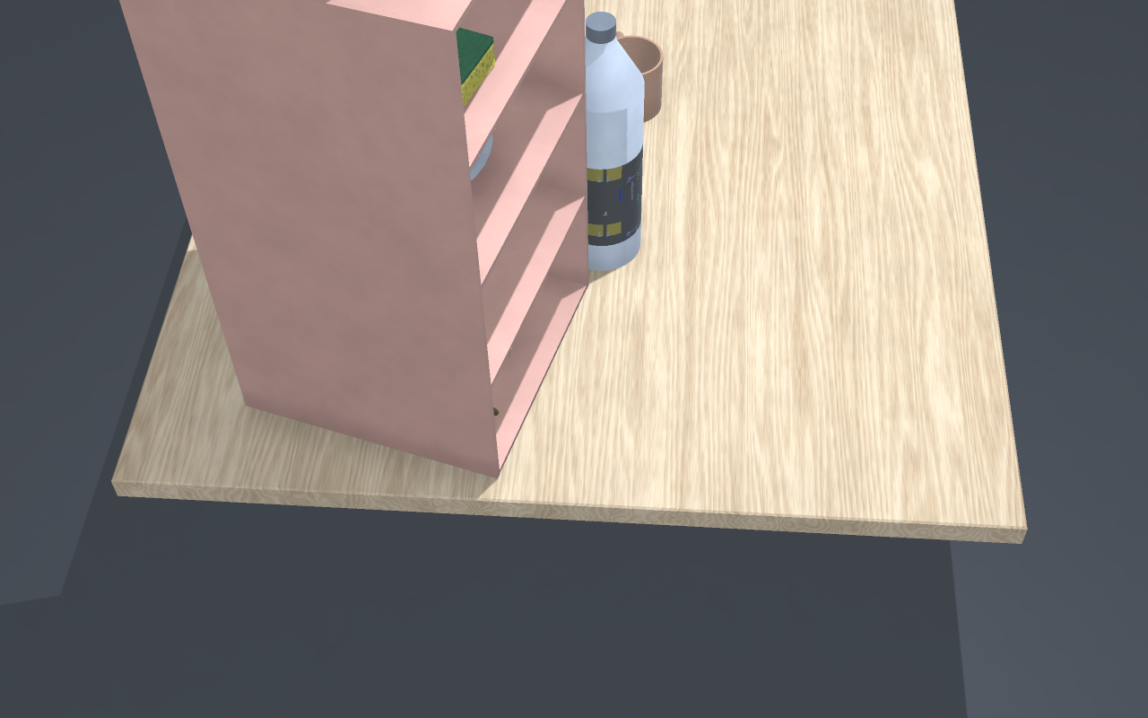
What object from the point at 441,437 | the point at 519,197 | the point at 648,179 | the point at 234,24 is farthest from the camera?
the point at 648,179

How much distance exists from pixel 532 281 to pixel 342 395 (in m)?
0.22

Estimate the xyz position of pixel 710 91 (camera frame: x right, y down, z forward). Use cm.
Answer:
(17.0, -33.2, 184.7)

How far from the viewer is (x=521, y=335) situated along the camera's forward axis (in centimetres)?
159.6

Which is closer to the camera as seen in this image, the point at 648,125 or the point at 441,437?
the point at 441,437

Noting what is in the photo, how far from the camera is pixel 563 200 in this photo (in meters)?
1.53

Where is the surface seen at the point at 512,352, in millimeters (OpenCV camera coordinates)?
(-65, -7, 1581)

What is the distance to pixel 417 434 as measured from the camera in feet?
4.84

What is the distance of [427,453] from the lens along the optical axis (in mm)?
1495

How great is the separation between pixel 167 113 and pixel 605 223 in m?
0.53

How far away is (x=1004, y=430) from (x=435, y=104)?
0.72m

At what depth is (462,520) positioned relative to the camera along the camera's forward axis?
2.24 m

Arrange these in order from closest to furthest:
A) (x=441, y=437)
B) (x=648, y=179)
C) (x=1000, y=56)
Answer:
(x=441, y=437)
(x=648, y=179)
(x=1000, y=56)

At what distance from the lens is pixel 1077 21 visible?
2.96 meters

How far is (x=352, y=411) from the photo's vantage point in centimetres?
148.4

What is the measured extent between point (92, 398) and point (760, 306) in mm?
1258

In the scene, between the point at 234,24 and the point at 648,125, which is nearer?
the point at 234,24

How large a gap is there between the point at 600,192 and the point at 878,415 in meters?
0.37

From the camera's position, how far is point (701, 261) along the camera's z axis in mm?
1666

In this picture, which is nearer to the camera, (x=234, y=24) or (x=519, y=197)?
(x=234, y=24)

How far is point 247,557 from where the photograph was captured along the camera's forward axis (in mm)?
2206

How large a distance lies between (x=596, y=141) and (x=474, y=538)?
34.60 inches

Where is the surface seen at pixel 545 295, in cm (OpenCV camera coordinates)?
(-3.1, -6.9, 163.1)
